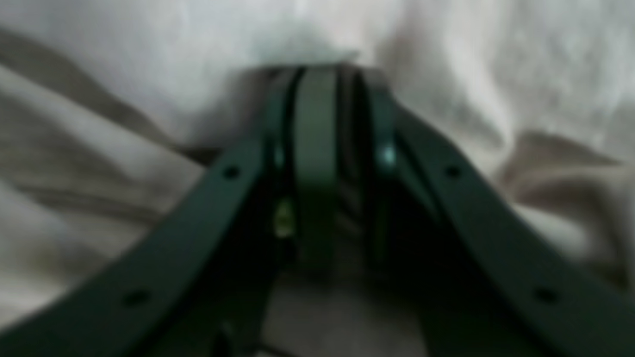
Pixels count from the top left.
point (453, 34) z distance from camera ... 109 mm.
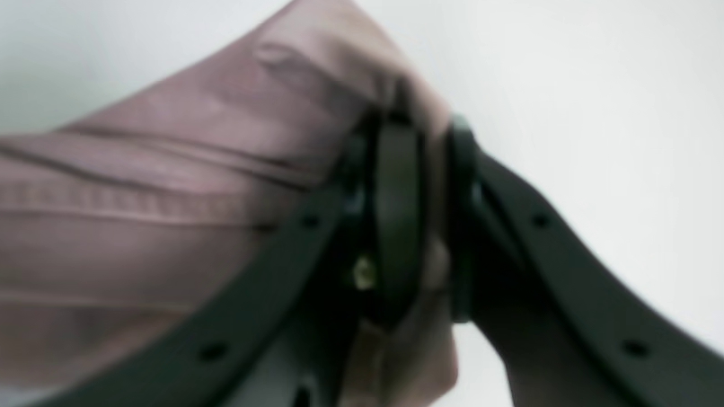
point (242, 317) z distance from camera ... 69 mm.
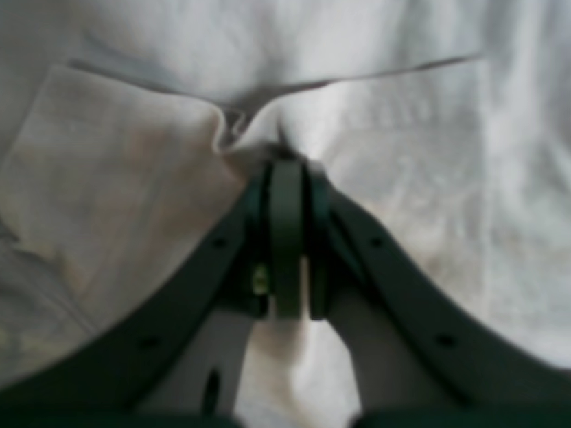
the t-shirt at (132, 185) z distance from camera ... 134 mm.
